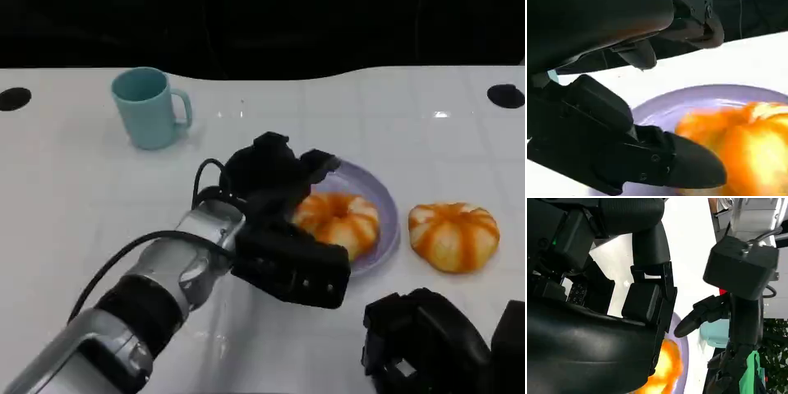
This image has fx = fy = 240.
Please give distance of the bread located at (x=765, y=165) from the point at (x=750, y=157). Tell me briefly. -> Roughly 1.0 cm in a straight line.
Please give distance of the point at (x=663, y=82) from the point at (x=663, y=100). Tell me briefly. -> Roughly 11.5 cm in a straight line.
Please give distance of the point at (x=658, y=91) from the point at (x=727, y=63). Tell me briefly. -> Roughly 13.2 cm in a straight line.
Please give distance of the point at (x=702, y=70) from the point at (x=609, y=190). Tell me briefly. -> Roughly 30.9 cm in a straight line.
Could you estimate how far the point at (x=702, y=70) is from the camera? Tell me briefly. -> Around 38.3 cm.
